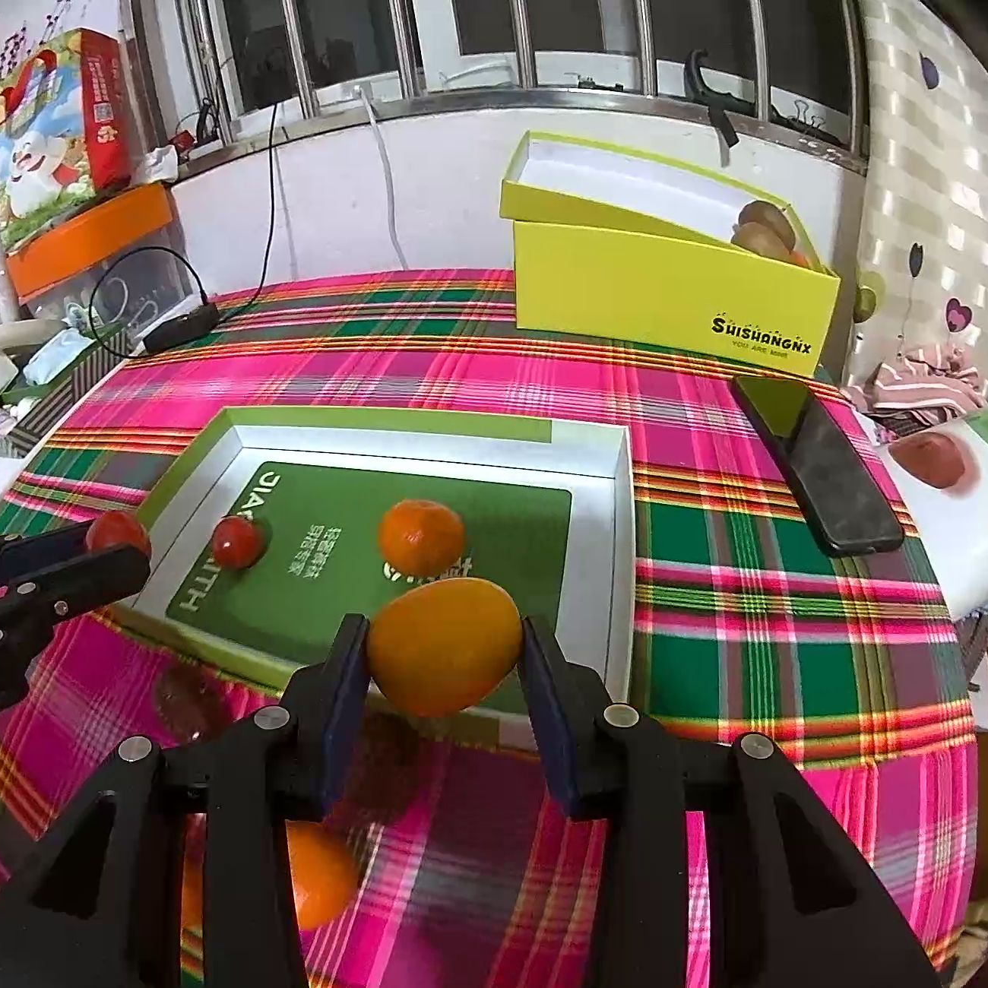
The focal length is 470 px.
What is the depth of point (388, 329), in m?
0.405
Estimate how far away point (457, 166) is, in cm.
44.9
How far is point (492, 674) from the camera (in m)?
0.105
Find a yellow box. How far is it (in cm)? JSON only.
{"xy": [622, 235], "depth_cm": 28.1}
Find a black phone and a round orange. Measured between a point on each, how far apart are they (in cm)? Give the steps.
Black phone: pixel (842, 509), depth ≈ 19.3 cm
Round orange: pixel (419, 533), depth ≈ 19.2 cm
Gap across the image ≈ 23.8 cm
Depth gap = 19.3 - 19.2 = 0.1 cm
Distance = √(gap across the image² + depth gap²) = √(23.8² + 0.1²) = 23.8 cm
